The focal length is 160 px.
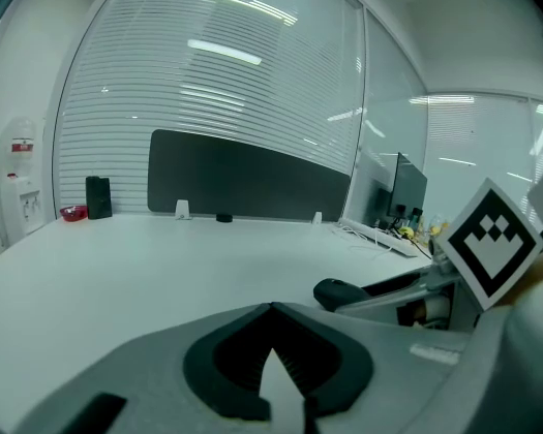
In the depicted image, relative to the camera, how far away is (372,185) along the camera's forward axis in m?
0.876

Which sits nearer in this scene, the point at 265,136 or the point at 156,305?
the point at 156,305

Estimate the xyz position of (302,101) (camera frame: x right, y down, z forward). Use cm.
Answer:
(12.2, -44.8, 53.1)

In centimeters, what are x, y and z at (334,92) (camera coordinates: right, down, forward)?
(28.4, -56.2, 57.9)

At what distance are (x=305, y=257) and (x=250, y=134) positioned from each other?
1.376ft

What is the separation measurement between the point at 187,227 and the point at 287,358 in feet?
1.255

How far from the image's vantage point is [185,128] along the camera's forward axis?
0.396 metres

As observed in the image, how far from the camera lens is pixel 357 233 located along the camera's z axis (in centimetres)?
62.7

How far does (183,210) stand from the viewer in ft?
1.403

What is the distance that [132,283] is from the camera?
0.517 ft

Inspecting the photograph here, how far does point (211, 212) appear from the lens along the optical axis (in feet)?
1.559

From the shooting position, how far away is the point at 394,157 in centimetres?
93.4

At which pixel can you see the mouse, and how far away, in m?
(339, 293), 0.169 m

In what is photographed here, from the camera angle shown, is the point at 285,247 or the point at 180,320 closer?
the point at 180,320

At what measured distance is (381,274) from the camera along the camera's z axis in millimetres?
311

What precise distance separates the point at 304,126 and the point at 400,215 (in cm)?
82.9

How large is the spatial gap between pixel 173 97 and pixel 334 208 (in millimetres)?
752

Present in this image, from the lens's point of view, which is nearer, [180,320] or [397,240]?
[180,320]
